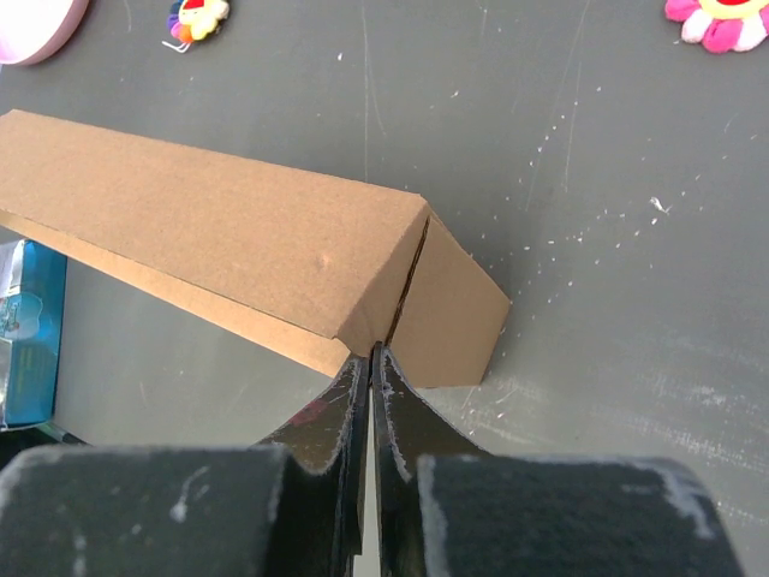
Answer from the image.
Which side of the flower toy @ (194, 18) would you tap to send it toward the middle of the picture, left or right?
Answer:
left
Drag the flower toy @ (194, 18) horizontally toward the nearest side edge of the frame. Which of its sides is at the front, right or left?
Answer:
left
